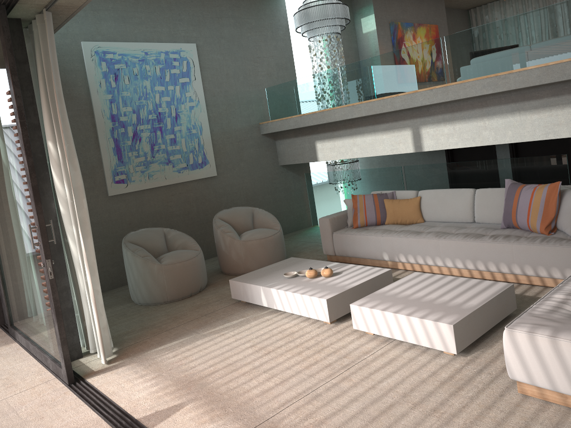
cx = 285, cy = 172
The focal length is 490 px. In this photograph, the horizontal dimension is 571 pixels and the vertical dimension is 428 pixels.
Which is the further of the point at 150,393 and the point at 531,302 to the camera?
the point at 531,302

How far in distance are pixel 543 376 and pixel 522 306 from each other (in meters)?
1.49

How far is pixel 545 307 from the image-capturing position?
2.89 meters

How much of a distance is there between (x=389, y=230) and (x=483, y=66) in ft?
6.95

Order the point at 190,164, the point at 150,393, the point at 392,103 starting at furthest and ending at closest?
the point at 190,164 > the point at 392,103 > the point at 150,393

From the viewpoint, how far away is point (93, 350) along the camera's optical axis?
4.33 metres

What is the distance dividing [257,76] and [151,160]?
95.7 inches

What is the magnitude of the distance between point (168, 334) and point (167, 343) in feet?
0.79

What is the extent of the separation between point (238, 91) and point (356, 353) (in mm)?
5350

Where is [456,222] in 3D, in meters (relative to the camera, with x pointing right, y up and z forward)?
(1.95, -0.57, 5.60)

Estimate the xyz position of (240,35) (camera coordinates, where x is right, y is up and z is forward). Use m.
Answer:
(-0.74, 2.27, 8.13)

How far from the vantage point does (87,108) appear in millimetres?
6452

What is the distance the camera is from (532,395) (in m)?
2.69

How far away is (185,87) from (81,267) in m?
3.77

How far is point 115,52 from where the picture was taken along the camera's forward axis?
670 centimetres

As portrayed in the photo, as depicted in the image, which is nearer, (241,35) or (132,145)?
(132,145)

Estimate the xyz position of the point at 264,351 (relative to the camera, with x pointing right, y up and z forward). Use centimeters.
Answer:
(-16, -140, 385)

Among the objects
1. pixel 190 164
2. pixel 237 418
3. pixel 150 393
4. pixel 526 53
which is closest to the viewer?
pixel 237 418

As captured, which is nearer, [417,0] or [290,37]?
[290,37]

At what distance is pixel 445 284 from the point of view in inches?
158

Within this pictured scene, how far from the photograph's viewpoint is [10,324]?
5.22 m

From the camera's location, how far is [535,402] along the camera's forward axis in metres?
2.67

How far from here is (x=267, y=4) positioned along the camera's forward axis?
28.1ft
